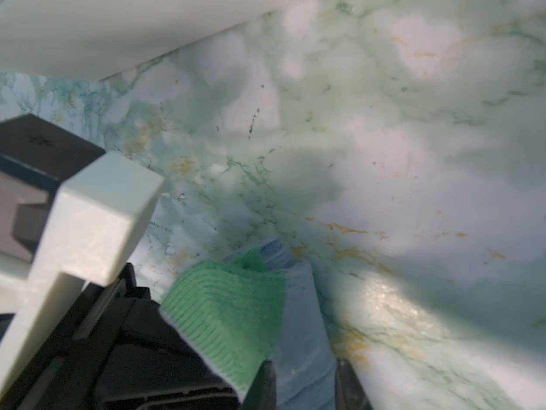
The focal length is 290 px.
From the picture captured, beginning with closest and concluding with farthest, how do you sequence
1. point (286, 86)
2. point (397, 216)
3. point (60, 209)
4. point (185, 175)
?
point (60, 209), point (397, 216), point (286, 86), point (185, 175)

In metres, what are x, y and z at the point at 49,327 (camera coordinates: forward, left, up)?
(0.113, 0.080, -0.042)

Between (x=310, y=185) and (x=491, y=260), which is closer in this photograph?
(x=491, y=260)

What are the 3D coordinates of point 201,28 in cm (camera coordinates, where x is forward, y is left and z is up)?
(14.1, 3.2, 7.7)

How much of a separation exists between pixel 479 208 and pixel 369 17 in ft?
0.242

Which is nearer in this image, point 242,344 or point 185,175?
point 242,344

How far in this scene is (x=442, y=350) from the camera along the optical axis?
0.346 feet

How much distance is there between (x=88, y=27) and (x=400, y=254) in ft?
0.523

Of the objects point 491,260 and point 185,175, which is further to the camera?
point 185,175

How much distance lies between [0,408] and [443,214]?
16.4 centimetres

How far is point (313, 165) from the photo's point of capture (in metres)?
0.128

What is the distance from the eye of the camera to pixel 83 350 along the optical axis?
12.5 cm

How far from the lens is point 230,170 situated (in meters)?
0.160

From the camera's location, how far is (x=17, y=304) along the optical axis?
0.096m

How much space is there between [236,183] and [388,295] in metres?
0.091

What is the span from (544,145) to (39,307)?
0.158m

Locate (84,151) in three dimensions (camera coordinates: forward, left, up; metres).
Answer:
(0.101, 0.060, 0.016)

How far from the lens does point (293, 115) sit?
5.12 inches

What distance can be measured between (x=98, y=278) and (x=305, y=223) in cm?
8.1

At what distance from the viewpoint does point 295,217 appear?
13.9cm

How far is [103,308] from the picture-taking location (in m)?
0.151

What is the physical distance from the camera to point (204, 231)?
0.183 m

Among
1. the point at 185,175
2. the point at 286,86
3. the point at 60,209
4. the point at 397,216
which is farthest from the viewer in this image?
the point at 185,175
